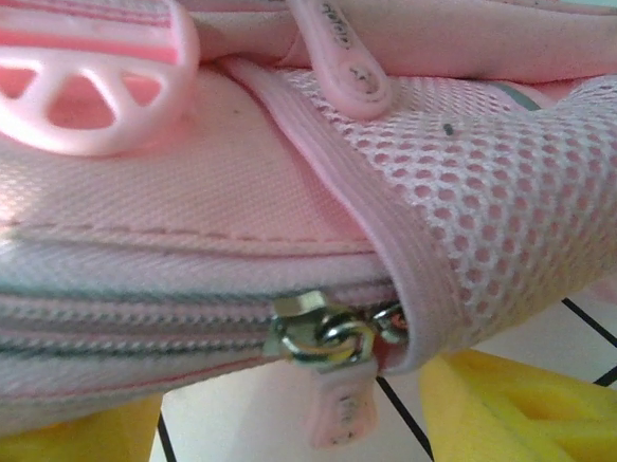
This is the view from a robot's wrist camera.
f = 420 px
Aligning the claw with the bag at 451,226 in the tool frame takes 0.028 m right and 0.037 m up.
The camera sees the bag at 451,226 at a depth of 0.073 m.
